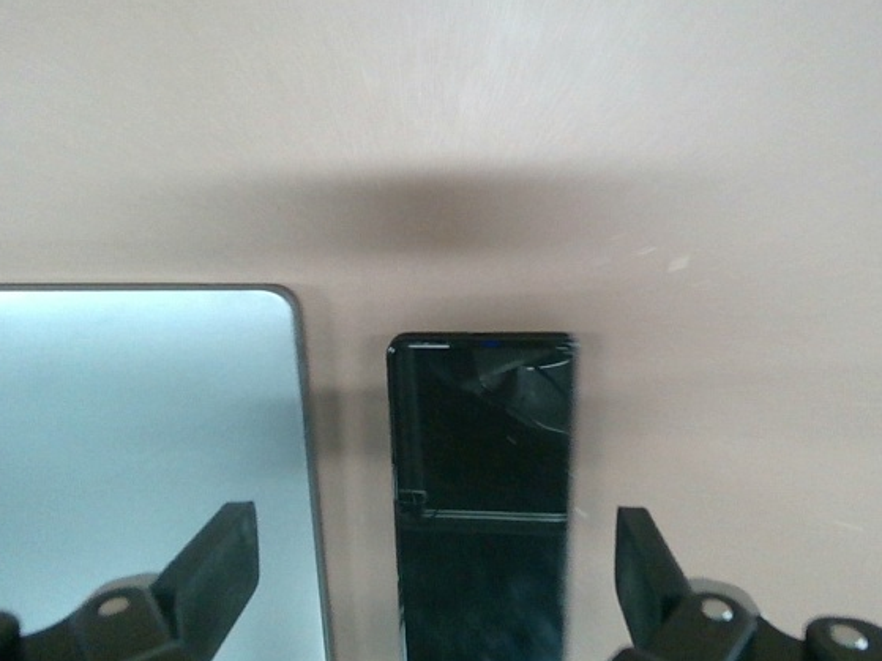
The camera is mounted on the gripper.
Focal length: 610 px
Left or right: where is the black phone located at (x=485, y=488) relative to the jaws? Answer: For the black phone located at (x=485, y=488), it's right.
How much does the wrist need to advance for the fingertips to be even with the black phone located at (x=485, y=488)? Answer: Roughly 7.4 centimeters ahead of the tips.
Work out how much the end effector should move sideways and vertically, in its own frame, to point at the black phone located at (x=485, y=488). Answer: Move the gripper 1.2 centimeters right and 2.3 centimeters down.
